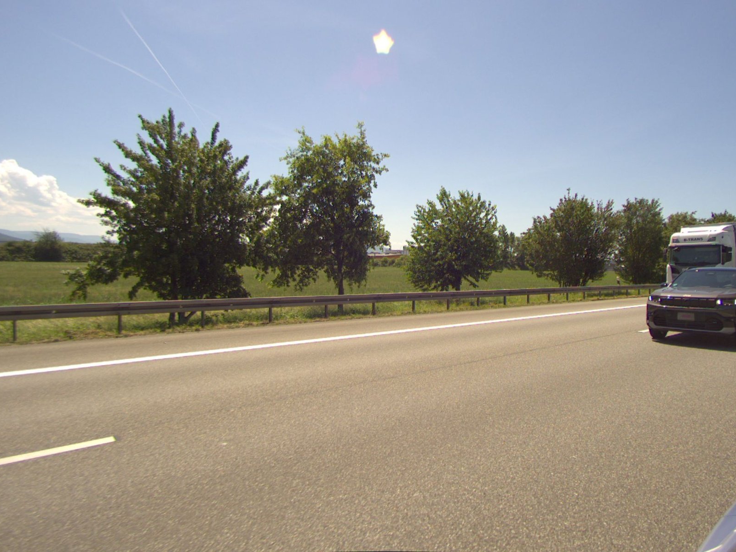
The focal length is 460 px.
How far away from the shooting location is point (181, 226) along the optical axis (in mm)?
15284

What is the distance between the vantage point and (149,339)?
32.7 feet

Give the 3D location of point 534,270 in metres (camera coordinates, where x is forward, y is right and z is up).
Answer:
(33.60, 12.42, 0.42)

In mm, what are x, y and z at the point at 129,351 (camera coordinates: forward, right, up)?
(8598, -4369, -1329)

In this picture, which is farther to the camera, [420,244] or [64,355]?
[420,244]

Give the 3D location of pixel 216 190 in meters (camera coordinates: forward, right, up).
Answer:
(16.68, -5.45, 2.98)

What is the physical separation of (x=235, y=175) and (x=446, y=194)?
1371 cm

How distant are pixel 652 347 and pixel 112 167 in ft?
49.7

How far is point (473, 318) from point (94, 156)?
12287mm

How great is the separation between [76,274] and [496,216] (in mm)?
21385

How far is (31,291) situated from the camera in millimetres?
34616

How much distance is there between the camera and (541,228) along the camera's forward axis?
31.8 metres

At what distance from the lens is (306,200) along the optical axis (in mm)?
19113

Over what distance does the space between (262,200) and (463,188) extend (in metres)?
14.9

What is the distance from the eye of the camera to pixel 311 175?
63.4 ft

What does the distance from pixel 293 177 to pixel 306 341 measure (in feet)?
39.4

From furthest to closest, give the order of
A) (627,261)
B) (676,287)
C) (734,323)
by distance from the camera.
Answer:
(627,261) → (676,287) → (734,323)

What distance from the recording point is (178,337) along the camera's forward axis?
10.3 meters

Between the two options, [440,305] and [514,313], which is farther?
[440,305]

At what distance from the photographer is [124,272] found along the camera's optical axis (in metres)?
15.9

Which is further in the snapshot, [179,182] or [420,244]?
[420,244]

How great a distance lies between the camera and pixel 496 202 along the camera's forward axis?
91.8ft

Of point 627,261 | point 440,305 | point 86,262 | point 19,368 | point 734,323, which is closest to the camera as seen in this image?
point 19,368
